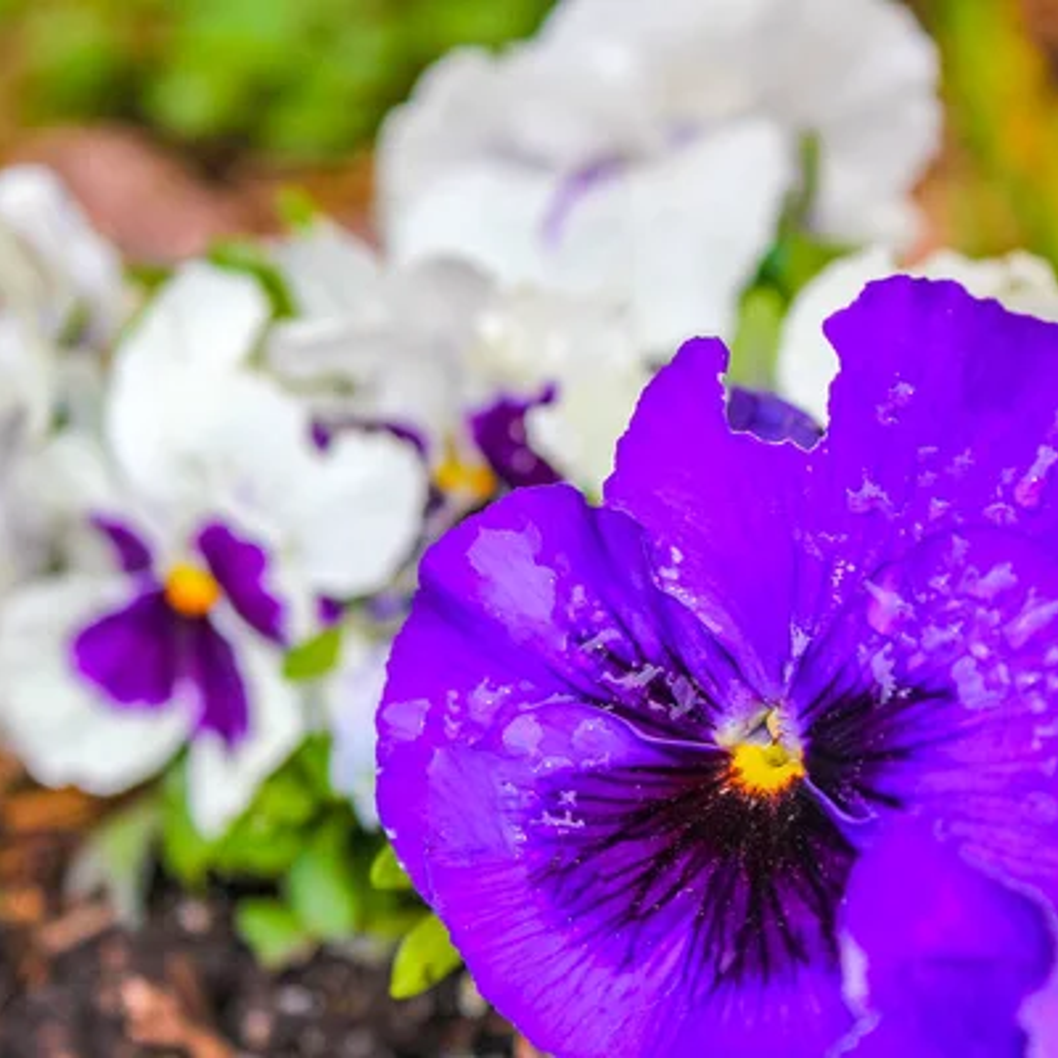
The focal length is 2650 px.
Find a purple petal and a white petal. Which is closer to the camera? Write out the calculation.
Purple petal: at (972, 704), depth ~ 21.7 cm
White petal: at (681, 234), depth ~ 30.3 cm
Comparison: 21.7 < 30.3
Answer: purple petal
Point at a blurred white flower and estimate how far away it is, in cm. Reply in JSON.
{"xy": [197, 562], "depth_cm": 32.2}
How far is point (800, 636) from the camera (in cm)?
22.4
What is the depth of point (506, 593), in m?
0.229
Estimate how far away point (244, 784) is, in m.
0.317
